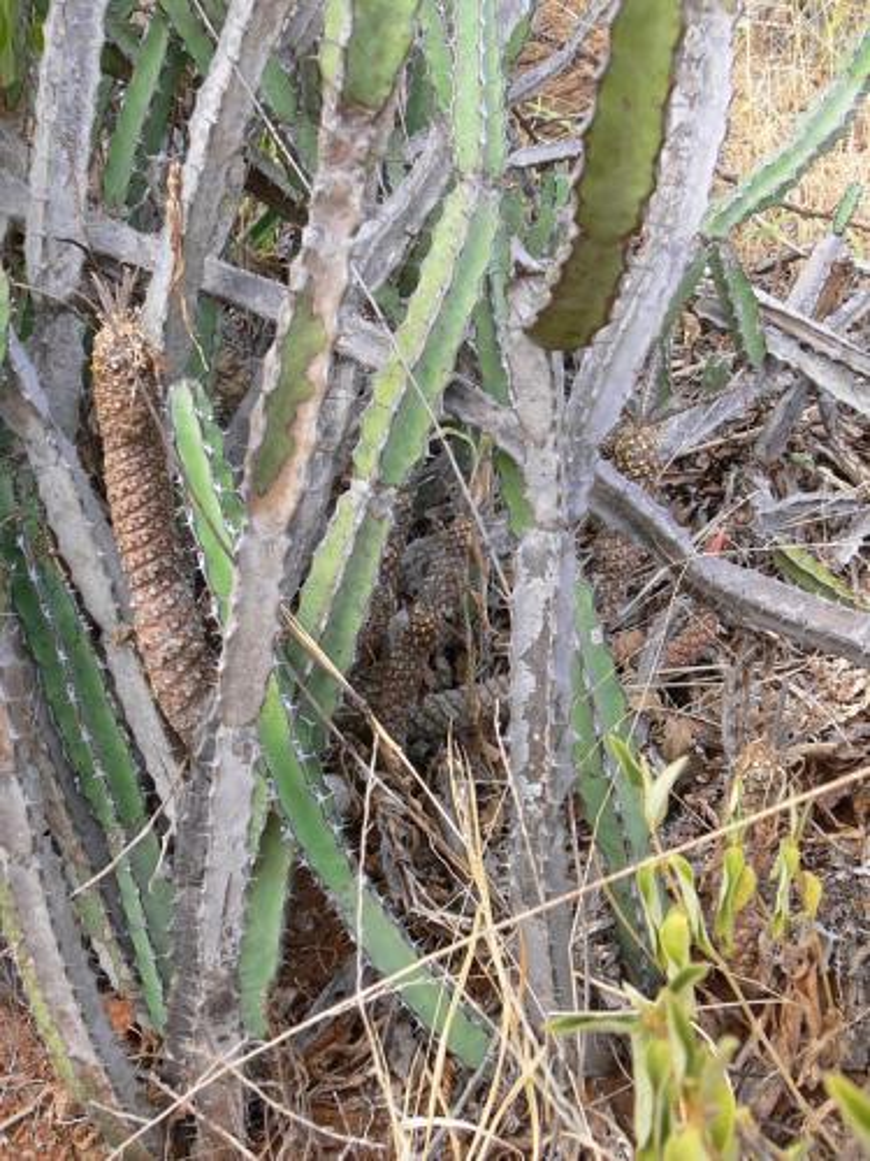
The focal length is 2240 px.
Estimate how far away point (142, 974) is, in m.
1.132
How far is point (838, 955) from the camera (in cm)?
113.8
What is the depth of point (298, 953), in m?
1.204
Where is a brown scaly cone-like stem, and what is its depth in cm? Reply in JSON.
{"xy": [149, 516], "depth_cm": 108.6}
